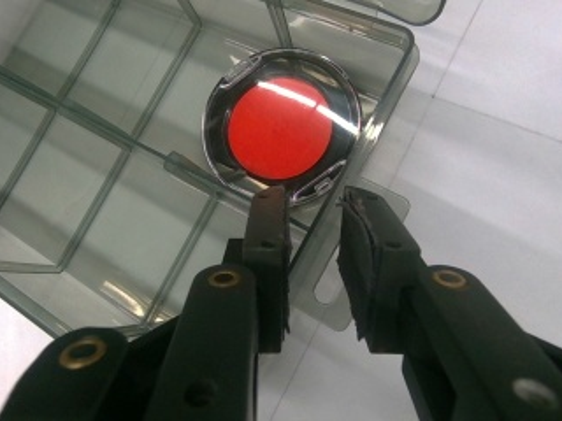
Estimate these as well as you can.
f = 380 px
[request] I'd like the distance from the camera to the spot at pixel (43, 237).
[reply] ~17cm.
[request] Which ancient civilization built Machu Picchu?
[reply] Machu Picchu was built by the Inca, though in the 15th century rather than in ancient times.
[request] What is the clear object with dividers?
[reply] A transparent plastic compartment box
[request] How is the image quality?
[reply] The image is slightly soft and grainy, with bright reflections on the shiny surfaces.
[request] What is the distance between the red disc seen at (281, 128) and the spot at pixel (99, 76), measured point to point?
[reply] ~10cm.
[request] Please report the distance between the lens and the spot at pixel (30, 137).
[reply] ~18cm.
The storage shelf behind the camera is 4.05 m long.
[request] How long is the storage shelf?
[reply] 4.05 m
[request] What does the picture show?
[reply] A dark two-fingered gripper hovers over a clear compartment box holding a round, shiny-rimmed item with a red center, on a white tiled surface.
